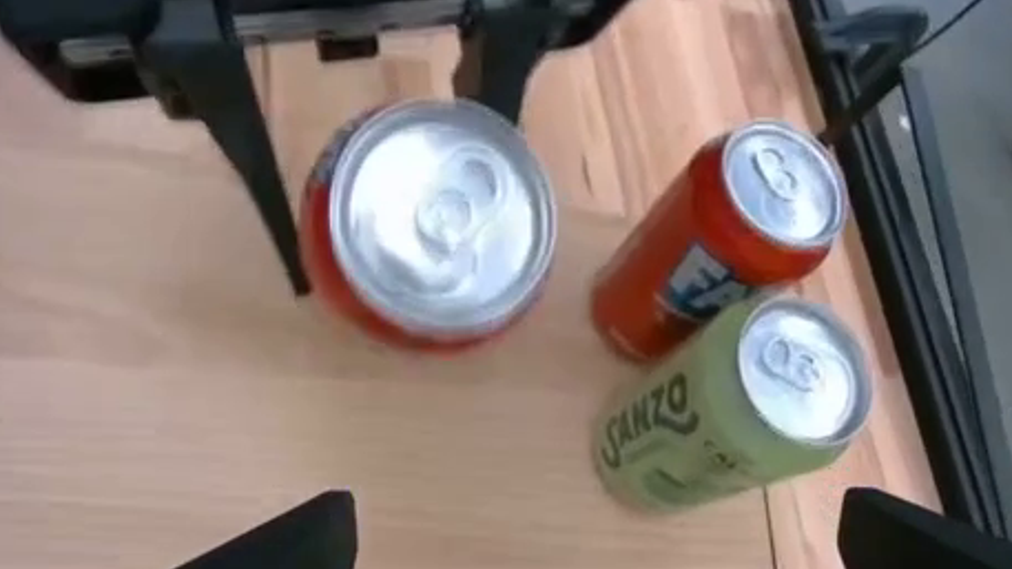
What depth does the camera see the slim can at (428, 200) at? In centimeters, please. A rough figure will do.
17 centimetres
What depth does the camera see the red can at (734, 233) at? In centimeters, please. A rough figure will do.
26 centimetres
What depth does the camera see the green can at (745, 412) at? In centimeters, please. A rough figure will do.
24 centimetres
Grasp planning: width of the green can at (745, 412)? In centimeters, please. A rough figure will do.
6 centimetres
